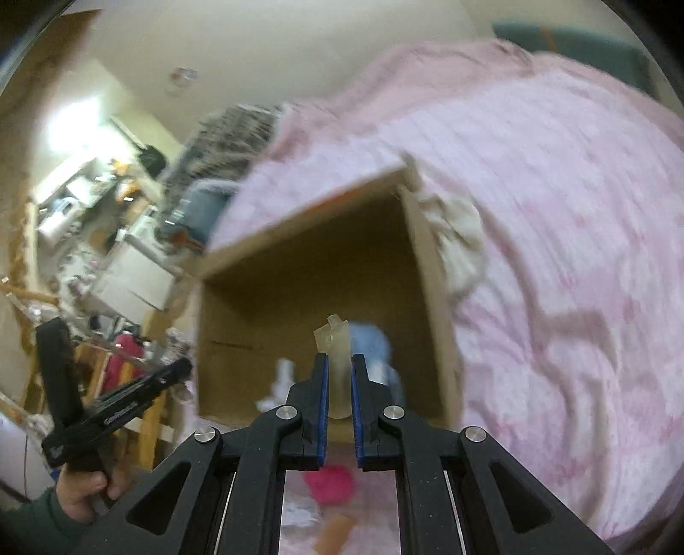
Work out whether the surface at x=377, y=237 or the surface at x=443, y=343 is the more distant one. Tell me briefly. The surface at x=377, y=237 sits farther back.
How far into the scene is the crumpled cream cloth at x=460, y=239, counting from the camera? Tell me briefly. The crumpled cream cloth at x=460, y=239 sits about 28.2 centimeters away.
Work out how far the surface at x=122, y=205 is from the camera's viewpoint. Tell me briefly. Estimated at 213.2 centimeters.
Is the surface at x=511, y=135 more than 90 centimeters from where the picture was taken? No
